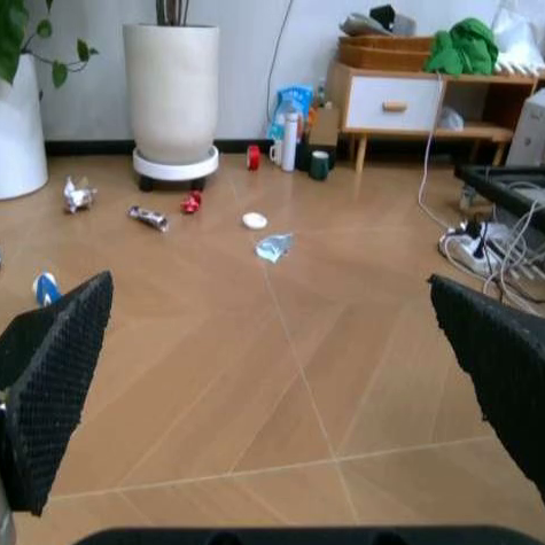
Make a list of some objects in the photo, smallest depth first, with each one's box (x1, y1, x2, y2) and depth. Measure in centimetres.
1. blue and white object: [32, 272, 62, 306], 98.1 cm
2. light blue wrapper: [256, 233, 293, 264], 126.2 cm
3. white power strip: [439, 234, 501, 277], 126.5 cm
4. crumpled silver foil: [129, 205, 169, 232], 134.1 cm
5. white plant pot: [124, 25, 219, 164], 142.1 cm
6. white round object: [242, 212, 267, 229], 142.3 cm
7. crumpled silver foil: [63, 176, 96, 213], 144.1 cm
8. red crumpled wrapper: [181, 190, 202, 213], 146.9 cm
9. white round object: [133, 146, 219, 181], 156.4 cm
10. dark green mug: [310, 150, 329, 181], 180.3 cm
11. white bottle: [281, 111, 298, 172], 185.9 cm
12. blue and white object: [267, 85, 313, 141], 193.5 cm

